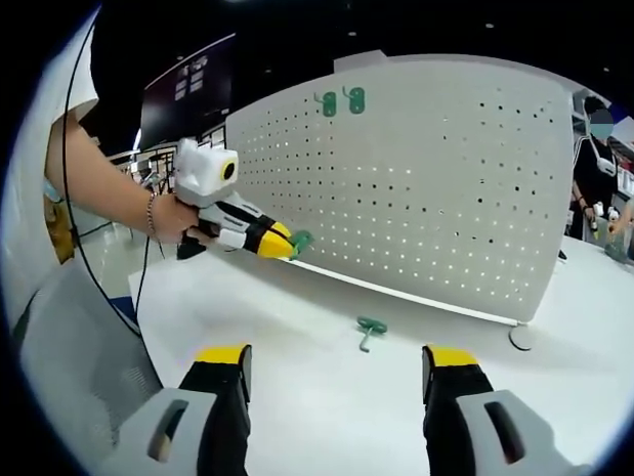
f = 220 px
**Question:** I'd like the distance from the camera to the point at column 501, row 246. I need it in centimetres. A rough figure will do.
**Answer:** 21 centimetres.

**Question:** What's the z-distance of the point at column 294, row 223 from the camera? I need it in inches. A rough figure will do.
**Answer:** 17 inches.

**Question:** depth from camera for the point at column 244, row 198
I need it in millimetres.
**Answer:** 534 millimetres.

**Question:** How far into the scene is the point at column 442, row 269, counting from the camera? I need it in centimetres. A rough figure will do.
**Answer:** 28 centimetres.

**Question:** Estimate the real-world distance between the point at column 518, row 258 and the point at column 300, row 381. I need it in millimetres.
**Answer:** 322 millimetres.

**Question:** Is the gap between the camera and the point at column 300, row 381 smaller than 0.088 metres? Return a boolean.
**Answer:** False

